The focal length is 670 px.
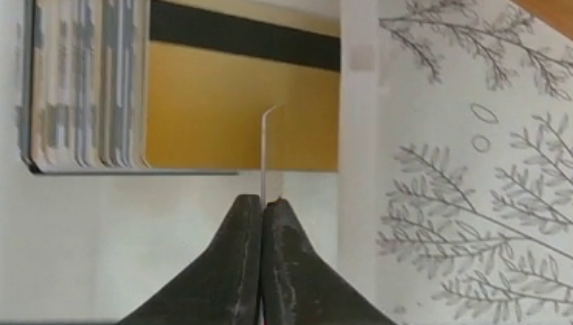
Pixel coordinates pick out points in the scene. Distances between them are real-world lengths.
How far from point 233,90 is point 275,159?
2.7 centimetres

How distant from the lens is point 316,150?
0.756ft

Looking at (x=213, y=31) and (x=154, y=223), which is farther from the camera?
(x=154, y=223)

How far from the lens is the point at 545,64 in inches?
9.87

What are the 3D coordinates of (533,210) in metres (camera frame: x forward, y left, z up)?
(0.251, -0.091, -0.018)

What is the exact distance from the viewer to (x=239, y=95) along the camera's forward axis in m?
0.210

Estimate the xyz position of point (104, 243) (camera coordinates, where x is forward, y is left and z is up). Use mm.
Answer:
(268, 73, -32)

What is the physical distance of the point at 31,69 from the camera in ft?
0.655

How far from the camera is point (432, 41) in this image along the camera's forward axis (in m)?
0.255

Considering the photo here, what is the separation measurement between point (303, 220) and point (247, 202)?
4.80 inches

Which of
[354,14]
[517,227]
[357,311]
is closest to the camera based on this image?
[357,311]

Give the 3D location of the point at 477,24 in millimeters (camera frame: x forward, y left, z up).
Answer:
(253, -72, 52)

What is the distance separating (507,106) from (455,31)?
34 millimetres

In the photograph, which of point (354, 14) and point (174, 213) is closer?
point (354, 14)

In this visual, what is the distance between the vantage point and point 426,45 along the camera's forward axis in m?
0.256

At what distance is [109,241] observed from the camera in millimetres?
268

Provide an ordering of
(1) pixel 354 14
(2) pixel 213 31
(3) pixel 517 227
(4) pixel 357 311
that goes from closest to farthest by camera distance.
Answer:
(4) pixel 357 311 < (1) pixel 354 14 < (2) pixel 213 31 < (3) pixel 517 227

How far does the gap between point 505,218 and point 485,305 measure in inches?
1.30

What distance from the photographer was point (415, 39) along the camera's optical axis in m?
0.256

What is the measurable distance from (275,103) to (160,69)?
0.143 ft

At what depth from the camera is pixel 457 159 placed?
25.4cm

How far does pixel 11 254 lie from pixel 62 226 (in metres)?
0.034
